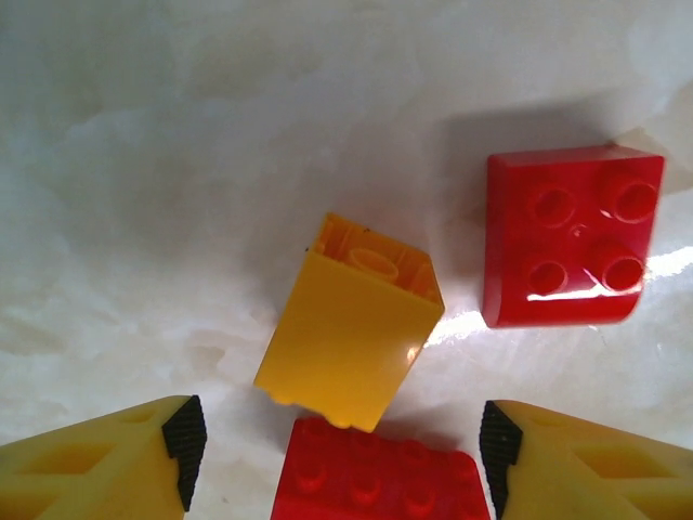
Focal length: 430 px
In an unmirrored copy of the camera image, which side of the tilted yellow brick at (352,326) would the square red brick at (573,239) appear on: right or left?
Right.
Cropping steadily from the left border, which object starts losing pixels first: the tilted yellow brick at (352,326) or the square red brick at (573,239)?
The tilted yellow brick.
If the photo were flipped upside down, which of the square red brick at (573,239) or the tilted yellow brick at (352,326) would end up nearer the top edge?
The tilted yellow brick.
